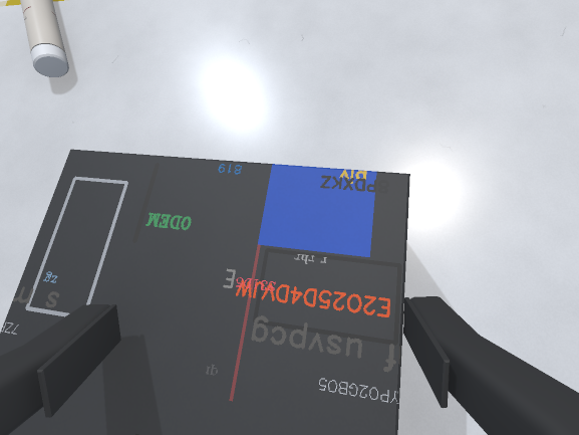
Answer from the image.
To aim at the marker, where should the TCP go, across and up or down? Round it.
Left 0.15 m, up 0.12 m.
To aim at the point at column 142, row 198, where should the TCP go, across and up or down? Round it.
Left 0.04 m, up 0.03 m.
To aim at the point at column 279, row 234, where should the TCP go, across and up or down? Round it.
Right 0.00 m, up 0.02 m.
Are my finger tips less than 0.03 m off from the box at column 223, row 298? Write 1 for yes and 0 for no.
1
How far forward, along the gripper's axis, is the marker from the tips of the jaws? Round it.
Approximately 0.14 m.
